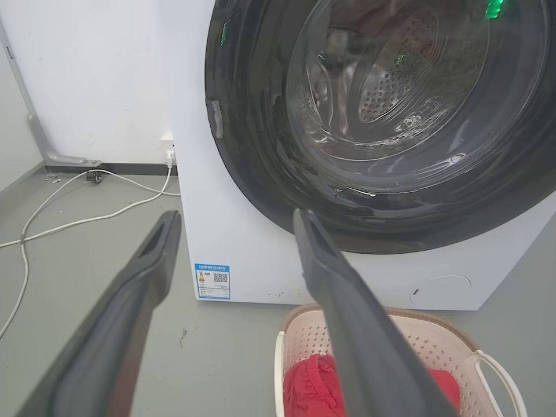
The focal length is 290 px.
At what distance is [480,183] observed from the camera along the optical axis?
424 mm

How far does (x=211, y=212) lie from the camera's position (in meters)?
0.469

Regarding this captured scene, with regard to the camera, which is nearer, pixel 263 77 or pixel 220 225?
pixel 263 77

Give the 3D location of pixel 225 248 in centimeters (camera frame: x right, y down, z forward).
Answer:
(-9.7, 7.3, 52.1)

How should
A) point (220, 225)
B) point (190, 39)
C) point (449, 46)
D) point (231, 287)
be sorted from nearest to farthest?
point (190, 39) < point (449, 46) < point (220, 225) < point (231, 287)

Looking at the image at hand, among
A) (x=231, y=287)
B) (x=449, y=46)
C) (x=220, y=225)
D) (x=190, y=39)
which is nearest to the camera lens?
(x=190, y=39)

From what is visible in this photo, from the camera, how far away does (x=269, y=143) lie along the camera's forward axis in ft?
1.244

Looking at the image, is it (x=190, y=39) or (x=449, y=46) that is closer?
(x=190, y=39)

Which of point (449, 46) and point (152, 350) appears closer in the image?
point (449, 46)

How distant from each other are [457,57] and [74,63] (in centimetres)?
106.1

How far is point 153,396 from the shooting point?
1.613 ft

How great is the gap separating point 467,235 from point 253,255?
34.4cm

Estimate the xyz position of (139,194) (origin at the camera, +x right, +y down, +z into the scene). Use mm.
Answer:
(-521, -51, 1017)

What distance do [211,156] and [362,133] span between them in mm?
230

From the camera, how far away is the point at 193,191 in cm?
44.1

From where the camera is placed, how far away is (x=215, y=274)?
56.8cm

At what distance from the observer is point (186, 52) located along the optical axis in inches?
12.54

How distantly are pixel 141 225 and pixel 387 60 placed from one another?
0.802 m

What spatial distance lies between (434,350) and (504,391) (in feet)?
0.594

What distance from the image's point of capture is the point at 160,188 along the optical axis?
1058mm

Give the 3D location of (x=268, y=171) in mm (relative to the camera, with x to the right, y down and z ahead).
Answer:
(-14, -52, 397)

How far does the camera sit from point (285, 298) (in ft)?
2.038

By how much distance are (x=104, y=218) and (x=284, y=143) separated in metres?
0.780
